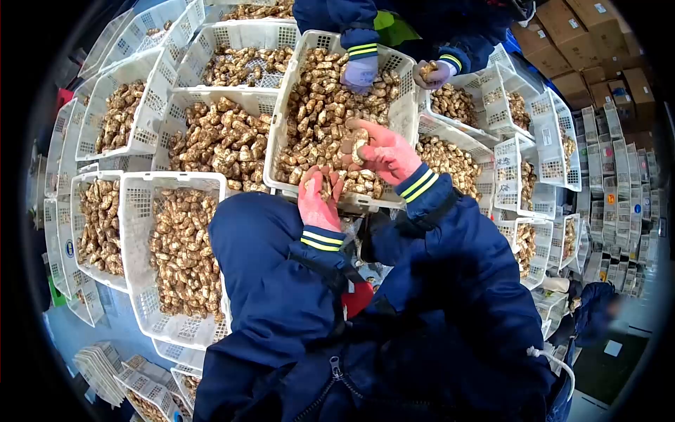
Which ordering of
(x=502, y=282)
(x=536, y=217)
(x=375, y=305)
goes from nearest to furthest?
(x=502, y=282), (x=375, y=305), (x=536, y=217)

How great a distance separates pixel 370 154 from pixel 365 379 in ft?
0.973

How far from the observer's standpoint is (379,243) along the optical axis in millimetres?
667

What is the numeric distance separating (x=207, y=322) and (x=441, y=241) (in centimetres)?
66.1

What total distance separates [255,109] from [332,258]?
62.2 cm

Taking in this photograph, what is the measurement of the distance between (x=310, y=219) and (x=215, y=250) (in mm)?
177

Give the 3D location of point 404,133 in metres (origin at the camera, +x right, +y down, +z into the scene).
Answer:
(0.145, -0.220, 0.577)

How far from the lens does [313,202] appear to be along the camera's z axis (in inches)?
13.65

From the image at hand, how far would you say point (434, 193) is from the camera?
1.006ft

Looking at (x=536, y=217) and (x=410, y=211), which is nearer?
(x=410, y=211)

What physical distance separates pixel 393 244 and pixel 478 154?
67.1 centimetres

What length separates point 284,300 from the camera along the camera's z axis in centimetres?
26.4

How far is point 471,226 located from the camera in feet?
0.971

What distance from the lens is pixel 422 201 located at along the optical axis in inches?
12.30

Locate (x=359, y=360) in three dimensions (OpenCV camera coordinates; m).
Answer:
(0.006, 0.157, 0.189)

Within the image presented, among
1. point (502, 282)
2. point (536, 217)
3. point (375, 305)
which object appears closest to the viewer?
point (502, 282)

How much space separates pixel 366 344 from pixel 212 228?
29.7 cm

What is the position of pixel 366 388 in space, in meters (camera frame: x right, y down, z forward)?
(0.012, 0.162, 0.147)

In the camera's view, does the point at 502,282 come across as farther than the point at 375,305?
No

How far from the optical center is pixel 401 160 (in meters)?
0.309

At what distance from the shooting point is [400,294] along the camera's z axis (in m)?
0.457

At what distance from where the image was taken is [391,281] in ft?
1.679

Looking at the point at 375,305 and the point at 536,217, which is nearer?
the point at 375,305
